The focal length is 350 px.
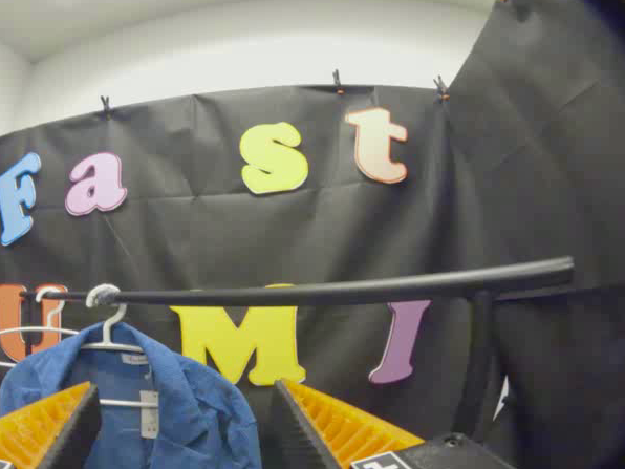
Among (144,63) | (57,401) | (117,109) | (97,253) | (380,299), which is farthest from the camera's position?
(144,63)

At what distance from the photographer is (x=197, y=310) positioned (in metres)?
0.774

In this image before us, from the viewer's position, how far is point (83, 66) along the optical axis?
1419 mm

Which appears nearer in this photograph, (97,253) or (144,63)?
(97,253)

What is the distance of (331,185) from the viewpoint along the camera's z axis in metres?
0.938

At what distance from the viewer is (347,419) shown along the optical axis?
112 millimetres

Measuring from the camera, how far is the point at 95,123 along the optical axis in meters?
0.894

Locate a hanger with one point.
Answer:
[107,344]

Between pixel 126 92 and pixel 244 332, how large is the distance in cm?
144.3

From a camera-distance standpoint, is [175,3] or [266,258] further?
[175,3]

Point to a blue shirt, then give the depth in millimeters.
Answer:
(160,457), 317 millimeters

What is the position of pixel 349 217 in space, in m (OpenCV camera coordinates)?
(0.103, -0.051, 0.909)

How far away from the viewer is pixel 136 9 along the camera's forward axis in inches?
56.51

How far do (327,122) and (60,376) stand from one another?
99.6 cm

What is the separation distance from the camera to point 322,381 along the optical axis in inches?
30.99

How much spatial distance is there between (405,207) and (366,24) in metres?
1.369

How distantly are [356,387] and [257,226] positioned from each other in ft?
1.802

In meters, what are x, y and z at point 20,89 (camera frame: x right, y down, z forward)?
(-1.688, -1.134, 1.326)

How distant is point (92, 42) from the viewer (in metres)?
1.486
